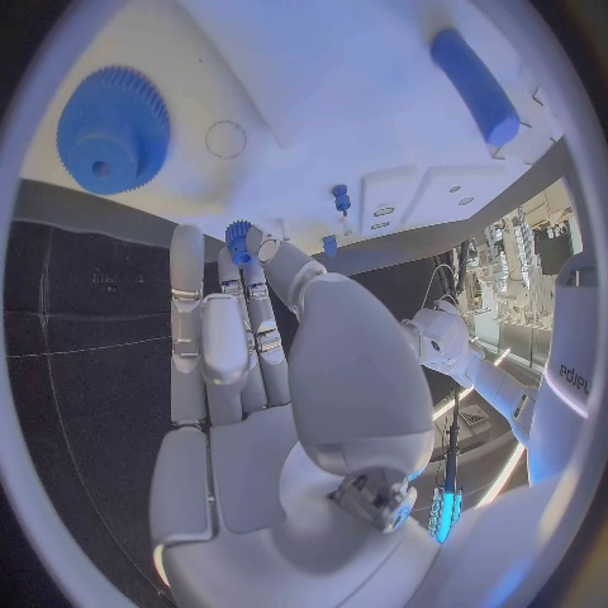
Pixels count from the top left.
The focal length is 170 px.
What's the distance from my viewpoint to pixel (350,186)? Reply in plain English. -> Pixel (350,186) lies at roughly 5.6 in from the camera.
What's the distance from my viewpoint to pixel (233,191)? Reply in plain English. -> Pixel (233,191) lies at roughly 4.7 in from the camera.
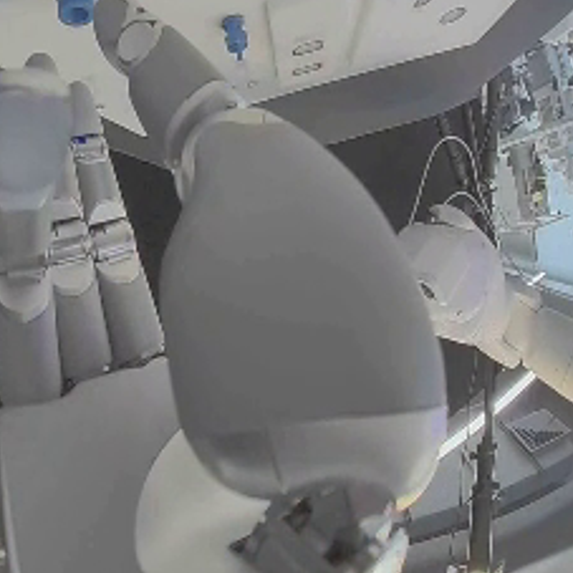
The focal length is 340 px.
What's the distance from my viewpoint to pixel (129,183)? Reply in plain English. -> Pixel (129,183) lies at roughly 35.7 in from the camera.
What's the distance from my viewpoint to pixel (6,11)? Reply in plain English. -> Pixel (6,11) lies at roughly 3.9 in from the camera.
